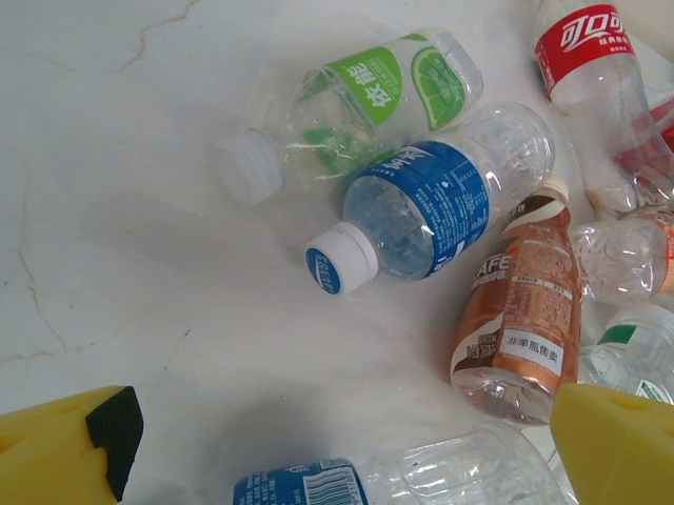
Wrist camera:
Input: If you packed items into a bag while scanning the picture left to right, would the blue-label bottle at <399, 480> go in after the red-label bottle at <590, 73>? Format: JSON
Output: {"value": "no"}
Input: In a Ken Burns effect going from the red-label bottle at <590, 73> to the blue-label bottle at <399, 480>, does the view drift right or left? Format: JSON
Output: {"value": "left"}
Input: If depth is the z coordinate along the optical axis, pointing away from the lens, is the depth of the blue-label bottle at <399, 480> higher than that of the red-label bottle at <590, 73>? Format: JSON
Output: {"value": "no"}
Input: With scissors working down from the picture's top, which of the red-label bottle at <590, 73> or the blue-label bottle at <399, 480> do they reach first? Format: JSON
Output: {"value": "the red-label bottle"}
Input: Judging sizes from this photo as if everything were the same distance away, would you underestimate or overestimate the size of the blue-label bottle at <399, 480> relative to the red-label bottle at <590, 73>? Format: JSON
Output: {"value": "overestimate"}
